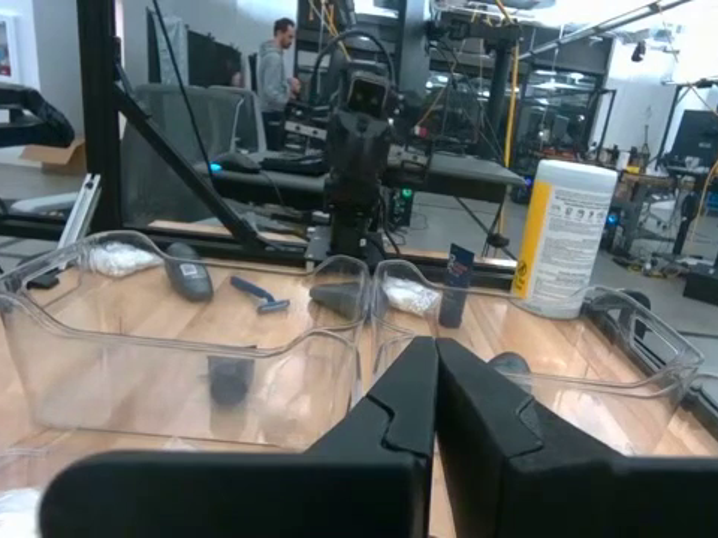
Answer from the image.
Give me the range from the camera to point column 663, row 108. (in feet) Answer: about 15.7ft
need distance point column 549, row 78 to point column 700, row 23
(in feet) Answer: about 4.9ft
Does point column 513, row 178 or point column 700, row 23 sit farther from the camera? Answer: point column 700, row 23
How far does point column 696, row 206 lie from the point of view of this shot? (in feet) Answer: about 14.4ft
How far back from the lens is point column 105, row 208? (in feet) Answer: about 2.4ft
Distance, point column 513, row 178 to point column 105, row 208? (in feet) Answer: about 2.8ft
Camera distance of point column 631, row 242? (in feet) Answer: about 15.3ft
